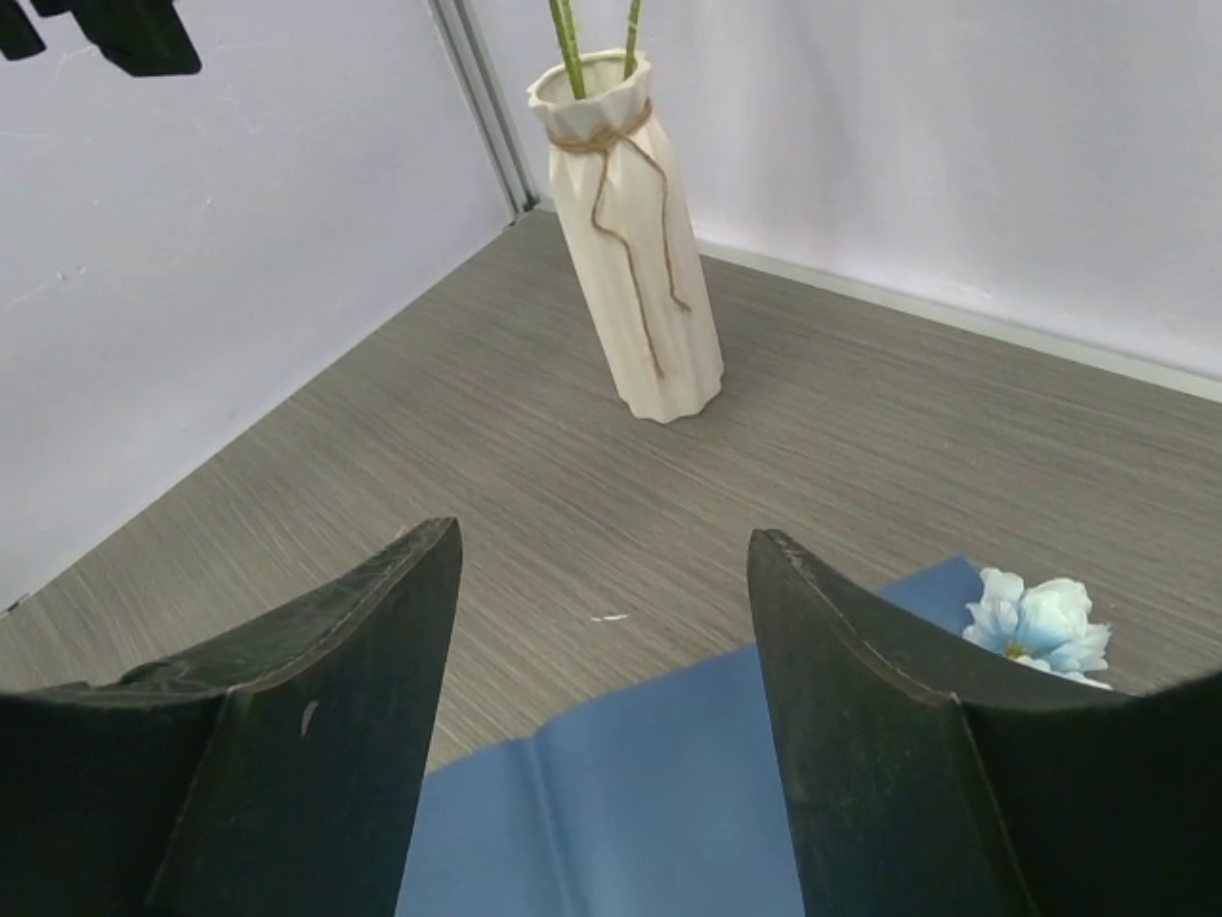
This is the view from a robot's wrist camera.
[request] As the frame is displayed, does the vase sit down or up from the blue paper seen at column 638, row 807?
[reply] up
[request] Check this for me: is the vase wider than 100 mm? (Y/N)
[reply] N.
[request] Relative to the twine seen at column 608, row 138, where is the vase seen at column 617, row 186 along the camera's left/right, up/down and forward/back axes? Use millimeters. Use signs: + is right and up and forward.
[reply] 5, -21, 14
